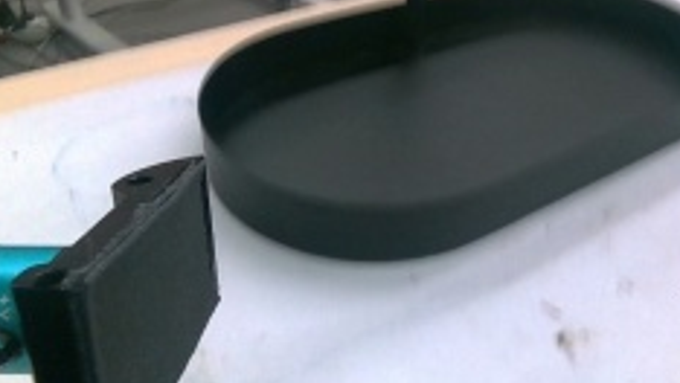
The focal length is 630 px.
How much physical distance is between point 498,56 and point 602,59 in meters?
0.067

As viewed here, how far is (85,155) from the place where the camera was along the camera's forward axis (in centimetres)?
29.7

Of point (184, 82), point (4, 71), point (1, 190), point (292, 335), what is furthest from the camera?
point (4, 71)

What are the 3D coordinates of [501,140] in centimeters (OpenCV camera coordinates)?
(8.0, -2.5, 30.6)

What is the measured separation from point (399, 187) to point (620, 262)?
9.7 centimetres

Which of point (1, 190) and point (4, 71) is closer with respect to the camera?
point (1, 190)

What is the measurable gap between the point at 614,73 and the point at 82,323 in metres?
0.358

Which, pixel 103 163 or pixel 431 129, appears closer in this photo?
pixel 103 163

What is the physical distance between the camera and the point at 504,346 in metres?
0.213

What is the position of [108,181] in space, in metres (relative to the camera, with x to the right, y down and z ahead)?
(-0.099, -0.004, 0.282)

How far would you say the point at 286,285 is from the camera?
0.771 ft

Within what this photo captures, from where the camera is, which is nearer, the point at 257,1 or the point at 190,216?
the point at 190,216

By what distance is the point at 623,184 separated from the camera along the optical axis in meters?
0.280

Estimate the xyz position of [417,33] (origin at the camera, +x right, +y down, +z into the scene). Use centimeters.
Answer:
(4.5, -9.1, 35.9)

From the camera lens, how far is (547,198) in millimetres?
263

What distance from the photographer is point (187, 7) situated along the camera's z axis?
1885 mm

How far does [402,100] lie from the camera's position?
0.333m

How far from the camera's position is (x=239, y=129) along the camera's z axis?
1.020ft

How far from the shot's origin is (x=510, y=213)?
0.831ft

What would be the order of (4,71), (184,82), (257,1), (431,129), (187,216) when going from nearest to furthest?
1. (187,216)
2. (431,129)
3. (184,82)
4. (4,71)
5. (257,1)

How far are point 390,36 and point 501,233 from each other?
0.156 meters

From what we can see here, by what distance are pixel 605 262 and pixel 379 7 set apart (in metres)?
0.191
